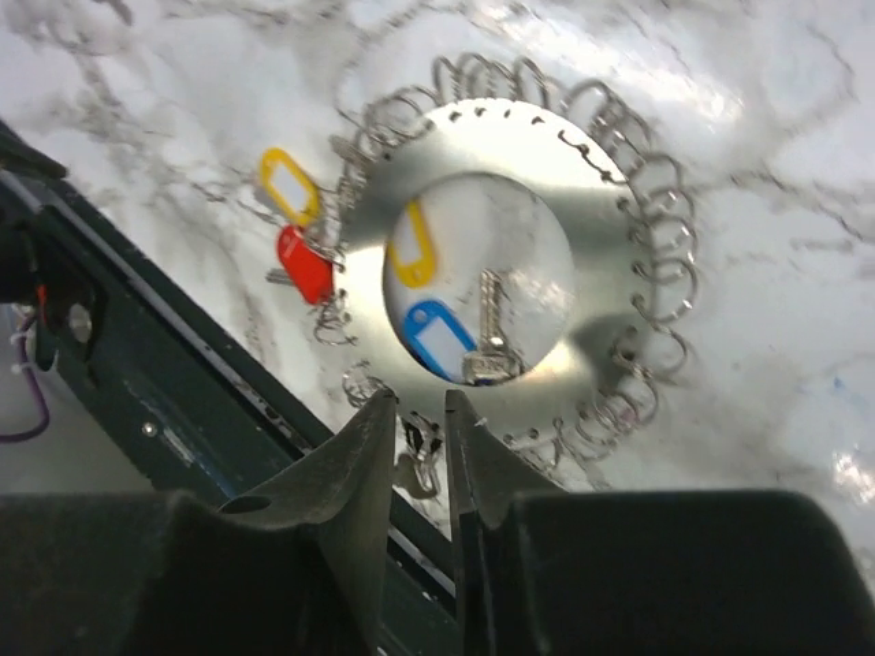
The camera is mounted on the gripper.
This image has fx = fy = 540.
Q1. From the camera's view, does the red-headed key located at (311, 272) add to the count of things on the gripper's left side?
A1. yes

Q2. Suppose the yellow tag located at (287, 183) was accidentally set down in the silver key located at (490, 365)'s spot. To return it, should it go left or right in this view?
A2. left

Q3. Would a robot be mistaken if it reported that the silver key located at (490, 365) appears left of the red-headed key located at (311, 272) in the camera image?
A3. yes

